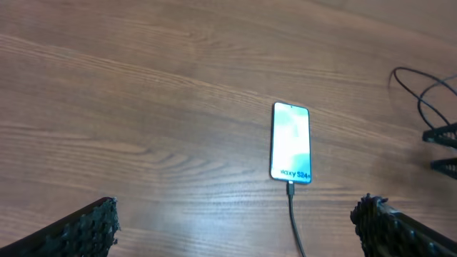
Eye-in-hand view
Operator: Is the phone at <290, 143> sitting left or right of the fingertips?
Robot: right
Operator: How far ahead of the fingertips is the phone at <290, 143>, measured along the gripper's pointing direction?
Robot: about 0.306 metres
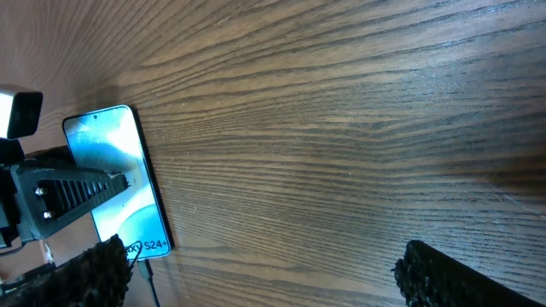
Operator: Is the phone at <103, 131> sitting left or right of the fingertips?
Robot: left
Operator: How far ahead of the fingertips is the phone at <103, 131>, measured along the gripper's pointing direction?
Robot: about 0.181 metres
